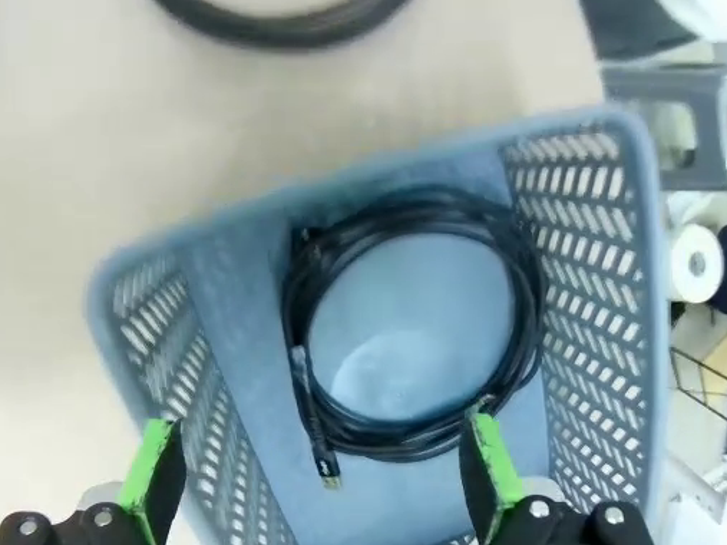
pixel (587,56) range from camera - 29.9 centimetres
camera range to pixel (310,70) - 27.0 centimetres
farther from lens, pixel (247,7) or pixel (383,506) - pixel (383,506)
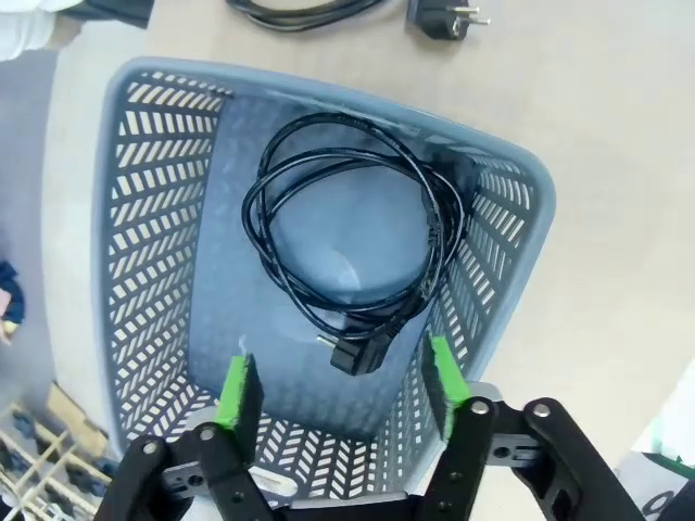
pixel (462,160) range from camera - 26.5 centimetres
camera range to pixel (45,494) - 160.9 centimetres
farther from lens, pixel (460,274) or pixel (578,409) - pixel (578,409)
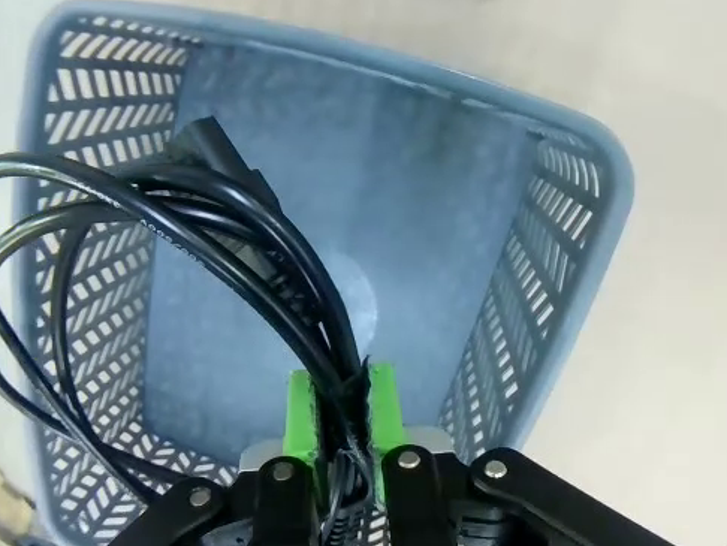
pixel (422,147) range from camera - 28.2 centimetres
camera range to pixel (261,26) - 15.8 centimetres
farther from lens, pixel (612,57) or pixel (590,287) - pixel (612,57)
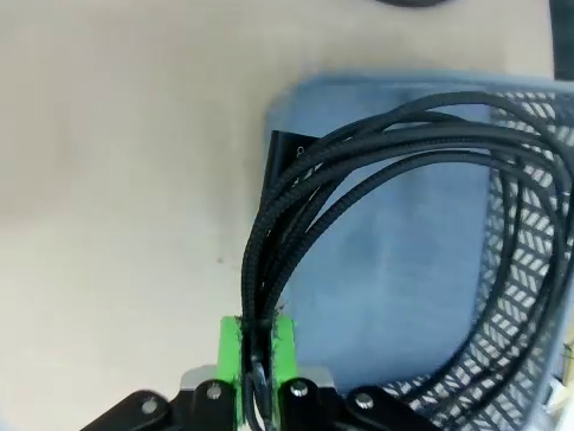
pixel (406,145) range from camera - 13.1 centimetres
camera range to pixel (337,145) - 12.9 centimetres
